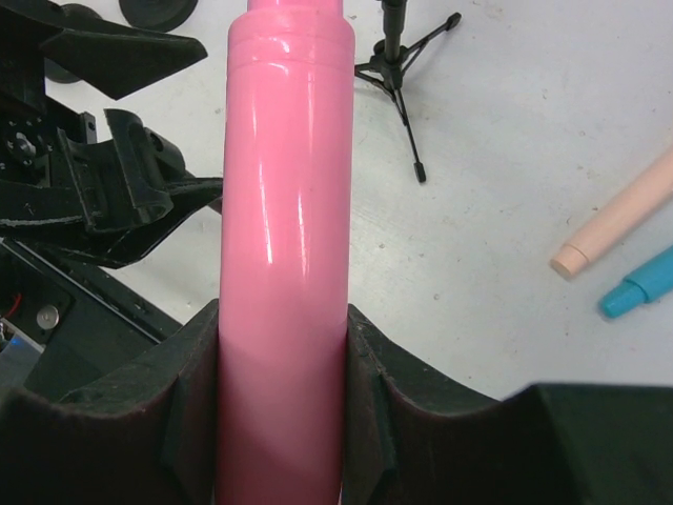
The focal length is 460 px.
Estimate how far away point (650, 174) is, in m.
0.44
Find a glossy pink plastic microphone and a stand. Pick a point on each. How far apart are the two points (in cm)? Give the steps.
Glossy pink plastic microphone: at (291, 37), depth: about 10.2 cm
Stand: at (390, 62), depth: about 45.6 cm
Gap across the image: about 17.3 cm
Depth gap = 45.6 - 10.2 = 35.4 cm
Total distance = sqrt(gap across the image^2 + depth gap^2) = sqrt(17.3^2 + 35.4^2) = 39.4 cm
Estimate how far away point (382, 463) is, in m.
0.07
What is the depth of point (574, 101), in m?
0.49
